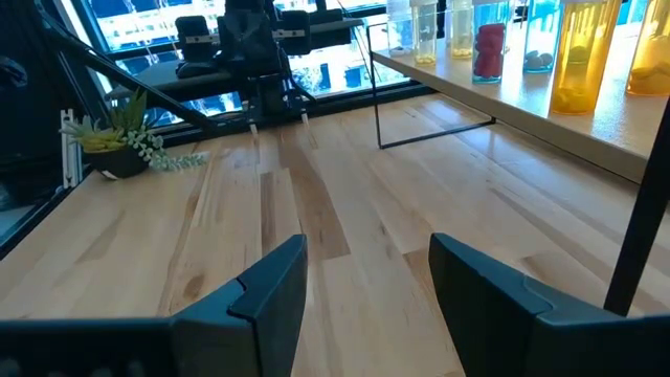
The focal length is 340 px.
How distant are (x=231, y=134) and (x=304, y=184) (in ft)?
1.011

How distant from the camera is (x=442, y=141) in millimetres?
527

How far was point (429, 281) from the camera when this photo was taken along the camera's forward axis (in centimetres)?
28.8

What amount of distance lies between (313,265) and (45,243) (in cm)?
36.1

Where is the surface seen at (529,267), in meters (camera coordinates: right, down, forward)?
(0.158, 0.067, 0.285)

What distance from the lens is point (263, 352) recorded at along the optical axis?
6.3 centimetres

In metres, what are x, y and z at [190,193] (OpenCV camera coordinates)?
(-0.222, 0.007, 0.491)

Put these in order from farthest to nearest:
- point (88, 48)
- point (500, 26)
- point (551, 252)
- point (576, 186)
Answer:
point (88, 48)
point (576, 186)
point (551, 252)
point (500, 26)

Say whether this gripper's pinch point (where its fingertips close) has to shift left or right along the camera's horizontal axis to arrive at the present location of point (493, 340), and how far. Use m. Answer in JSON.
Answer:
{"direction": "right", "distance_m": 0.021}

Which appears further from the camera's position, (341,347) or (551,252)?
(551,252)

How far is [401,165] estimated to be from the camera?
477 millimetres

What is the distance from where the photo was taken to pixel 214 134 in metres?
0.696

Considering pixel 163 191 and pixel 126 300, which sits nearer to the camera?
pixel 126 300

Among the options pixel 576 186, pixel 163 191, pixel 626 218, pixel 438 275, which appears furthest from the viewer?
pixel 163 191

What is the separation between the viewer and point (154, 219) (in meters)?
0.442

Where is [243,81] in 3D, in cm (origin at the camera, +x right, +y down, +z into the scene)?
(-20.0, -21.6, 68.2)

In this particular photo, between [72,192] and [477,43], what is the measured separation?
63.4cm

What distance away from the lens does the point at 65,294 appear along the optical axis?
334 mm

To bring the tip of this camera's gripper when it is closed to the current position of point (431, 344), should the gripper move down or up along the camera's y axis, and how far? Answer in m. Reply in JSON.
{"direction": "down", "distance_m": 0.091}

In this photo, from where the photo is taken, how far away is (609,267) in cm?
27.4

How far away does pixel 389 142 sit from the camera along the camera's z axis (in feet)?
1.809

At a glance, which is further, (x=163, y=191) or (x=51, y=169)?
(x=51, y=169)

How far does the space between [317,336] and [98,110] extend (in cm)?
62.8

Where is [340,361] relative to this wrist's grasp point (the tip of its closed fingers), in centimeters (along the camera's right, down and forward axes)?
(-1.2, 10.2, 12.6)

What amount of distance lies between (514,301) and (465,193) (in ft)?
1.149

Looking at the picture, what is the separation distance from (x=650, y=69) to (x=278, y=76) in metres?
0.592

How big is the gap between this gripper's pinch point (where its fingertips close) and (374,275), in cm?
20.3
